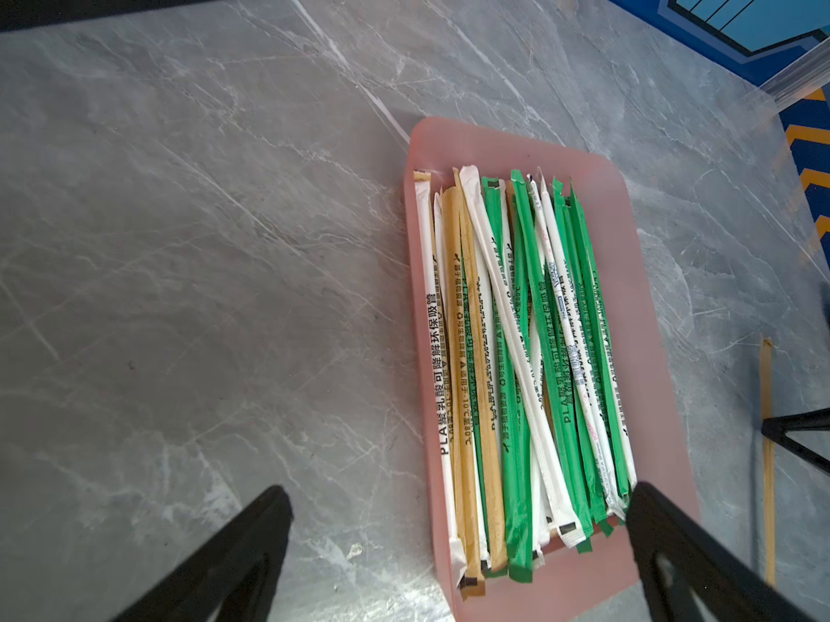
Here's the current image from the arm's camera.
Distance between end-effector fingertips and the pink storage box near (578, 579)? A rough figure will do. Answer: The gap is 7 inches.
